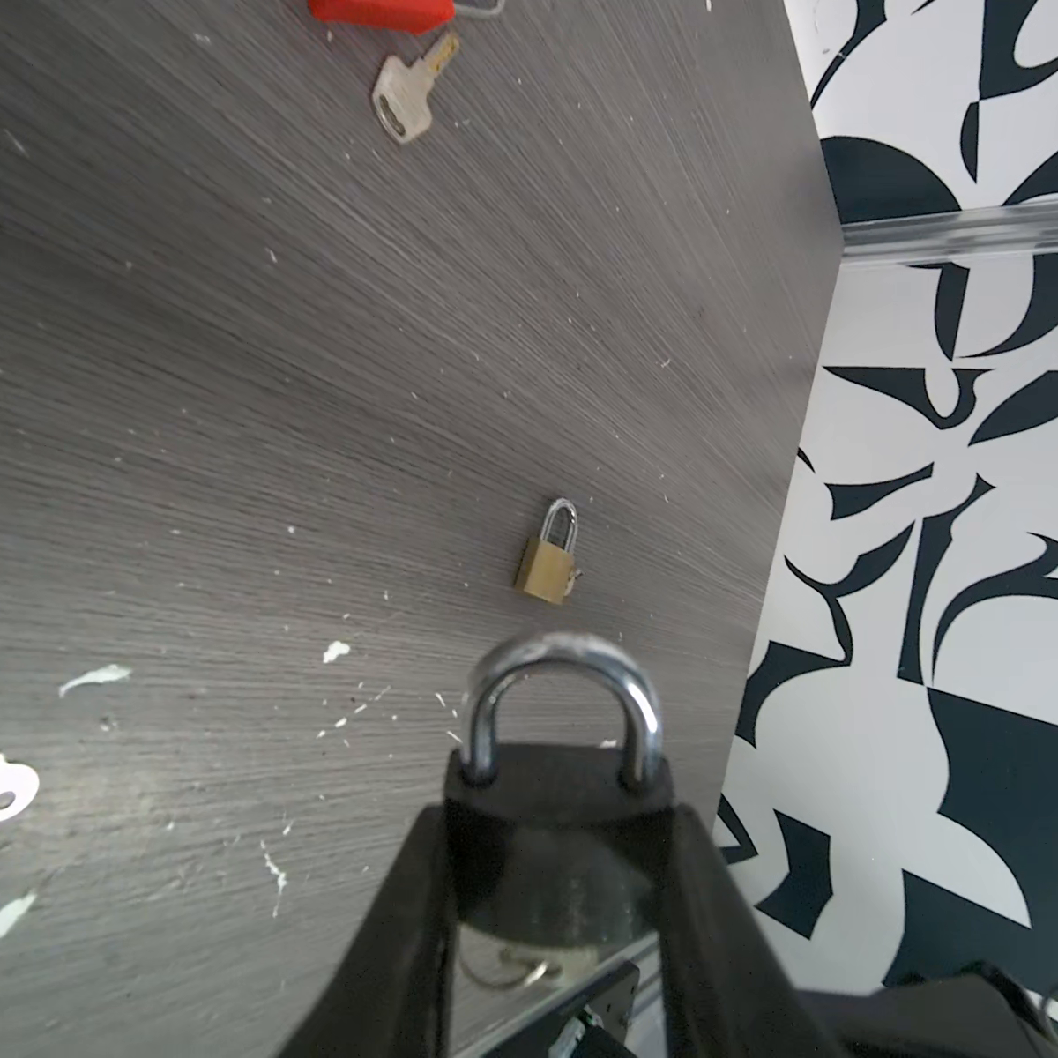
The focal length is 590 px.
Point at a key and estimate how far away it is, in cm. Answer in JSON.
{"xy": [403, 82], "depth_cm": 21.4}
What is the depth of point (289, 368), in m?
0.198
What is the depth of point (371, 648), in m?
0.241
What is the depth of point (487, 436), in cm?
27.6
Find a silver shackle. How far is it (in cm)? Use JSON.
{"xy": [579, 651], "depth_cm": 7.4}
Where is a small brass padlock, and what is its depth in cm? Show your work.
Location: (550, 570)
Endpoints: (538, 598), (574, 506)
Apparent span = √((574 − 538)² + (598 − 506)²) = 99 px
True span ≈ 5.4 cm
Depth = focal length × true span ÷ apparent span = 590 × 5.4 ÷ 99 = 32.2 cm
